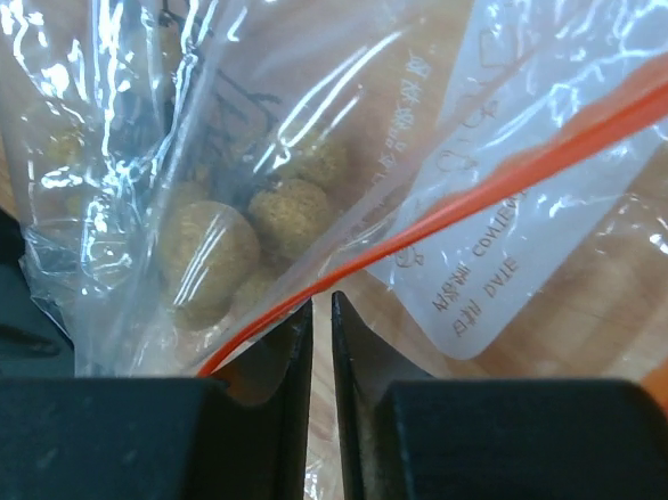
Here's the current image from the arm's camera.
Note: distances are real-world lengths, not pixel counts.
As the crow flies, the point at [330, 177] to the point at [112, 355] is 6 inches.
As the crow flies, the point at [654, 275] to the point at [481, 362] is 2 inches.
As the crow flies, the point at [374, 380] to the point at [384, 23] is 6 inches.
Of the point at [112, 355] and the point at [374, 380], the one sitting further away is the point at [112, 355].
